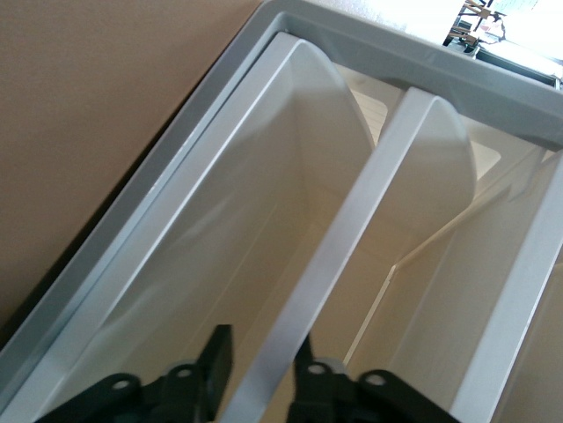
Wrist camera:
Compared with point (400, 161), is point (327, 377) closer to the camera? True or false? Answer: true
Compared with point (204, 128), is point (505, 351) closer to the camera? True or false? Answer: true
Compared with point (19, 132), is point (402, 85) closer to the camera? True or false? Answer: false
